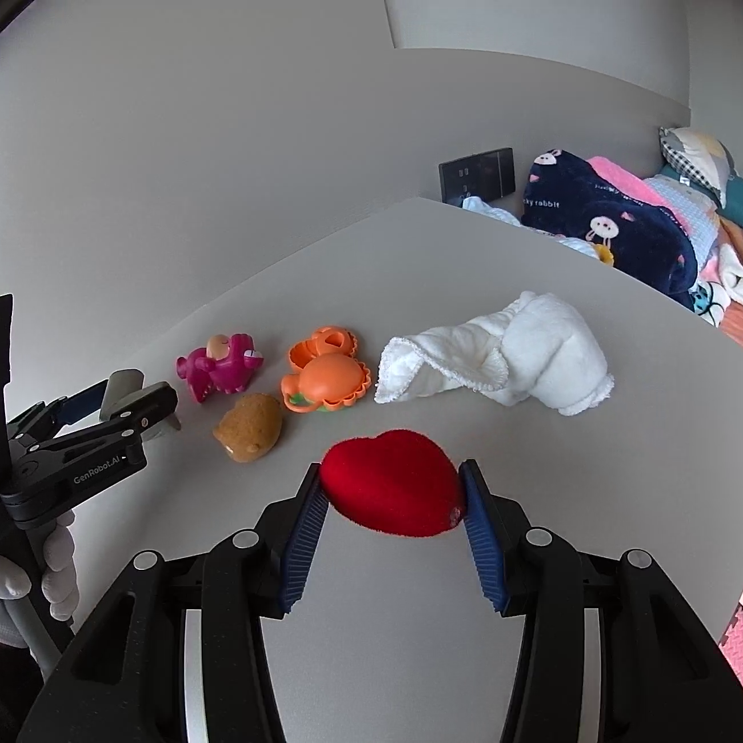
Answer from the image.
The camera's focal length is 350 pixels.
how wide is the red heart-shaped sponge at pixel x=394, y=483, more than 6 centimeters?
no

